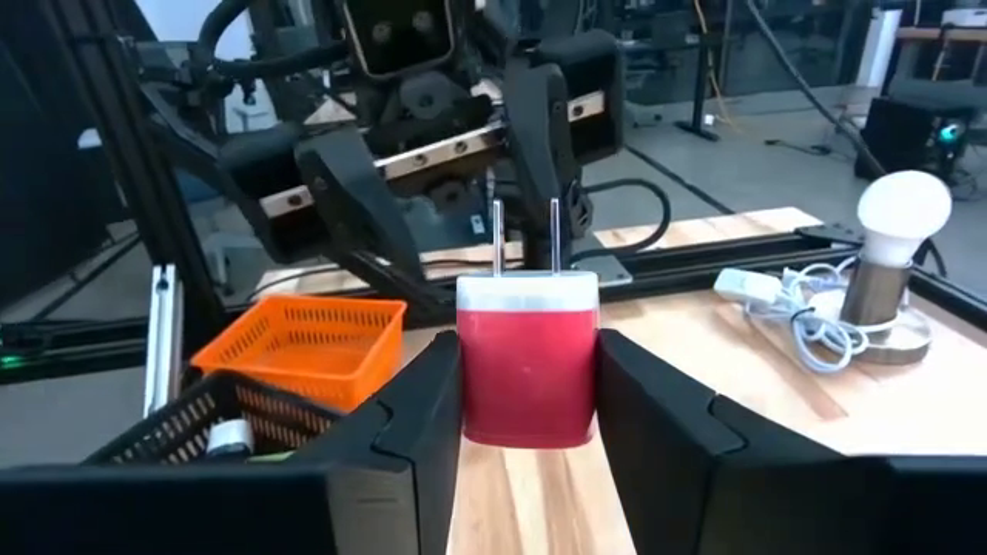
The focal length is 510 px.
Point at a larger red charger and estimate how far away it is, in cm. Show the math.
Location: (526, 310)
Opposite edges: (527, 272), (527, 447)
Span in pixels = 447 - 272 = 175 px
True span ≈ 3.5 cm
Distance from the camera = focal length * true span / span in pixels = 510 * 3.5 / 175 = 10.2 cm
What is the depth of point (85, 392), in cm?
48.0
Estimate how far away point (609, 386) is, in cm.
9.1
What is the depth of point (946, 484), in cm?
3.5
